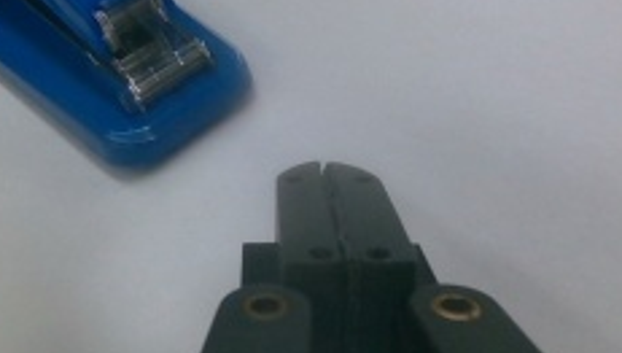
(1) So how far away from us is the surface at [386, 311] in this picture? Reply in plain English.
Solution: That's 8 cm.
(2) Camera distance of the surface at [529, 109]? Reply in plain English.
Solution: Somewhere near 17 cm.
(3) Guess how far the surface at [187, 136] is from the lens. Reply in plain English.
Solution: Estimated at 16 cm.
(4) From the camera's point of view, is the surface at [340, 71] or the surface at [55, 189] farther away? Reply in plain English.
Solution: The surface at [340, 71] is further away.
(5) Identify whichever of the surface at [68, 141] and the surface at [251, 9] lies farther from the camera. Reply in plain English.
Solution: The surface at [251, 9] is deeper.
